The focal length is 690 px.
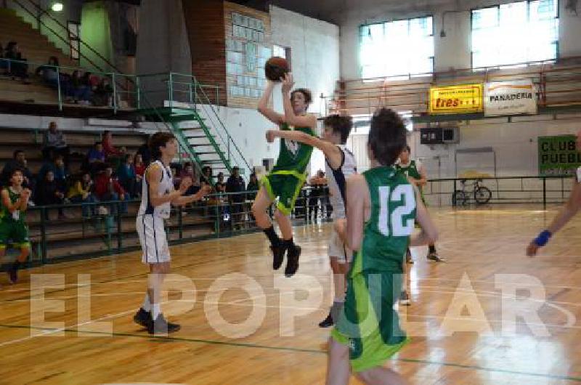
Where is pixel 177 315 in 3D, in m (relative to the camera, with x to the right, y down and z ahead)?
(-1.23, 1.34, 7.54)

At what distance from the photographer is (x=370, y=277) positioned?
341 cm

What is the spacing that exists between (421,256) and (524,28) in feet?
55.4

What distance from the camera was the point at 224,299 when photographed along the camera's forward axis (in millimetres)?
8398

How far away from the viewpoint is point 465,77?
27062 mm

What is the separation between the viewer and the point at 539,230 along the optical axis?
15531mm

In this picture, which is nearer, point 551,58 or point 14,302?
point 14,302

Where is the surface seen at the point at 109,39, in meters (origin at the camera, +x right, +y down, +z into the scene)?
(-5.99, -5.05, 22.91)

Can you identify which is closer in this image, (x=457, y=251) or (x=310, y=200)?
(x=457, y=251)

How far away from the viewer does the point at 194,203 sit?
57.3 feet

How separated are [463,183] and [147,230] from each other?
2161 cm

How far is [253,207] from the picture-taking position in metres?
6.66

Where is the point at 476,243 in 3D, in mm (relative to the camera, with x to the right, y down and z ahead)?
(3632, 1002, 13562)

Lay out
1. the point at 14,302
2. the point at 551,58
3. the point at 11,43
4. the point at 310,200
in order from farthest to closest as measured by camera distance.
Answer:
the point at 551,58 > the point at 310,200 > the point at 11,43 > the point at 14,302

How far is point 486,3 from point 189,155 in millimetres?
13826

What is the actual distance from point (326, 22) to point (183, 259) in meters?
18.6

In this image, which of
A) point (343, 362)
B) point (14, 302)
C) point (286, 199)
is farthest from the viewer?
point (14, 302)

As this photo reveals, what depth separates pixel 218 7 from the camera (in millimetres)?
22734

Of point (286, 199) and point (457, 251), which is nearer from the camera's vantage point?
point (286, 199)

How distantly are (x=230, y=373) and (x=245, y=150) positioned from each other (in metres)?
18.5

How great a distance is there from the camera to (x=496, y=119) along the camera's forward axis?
1040 inches

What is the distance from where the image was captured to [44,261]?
42.2 ft

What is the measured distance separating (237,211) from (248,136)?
5.97 metres
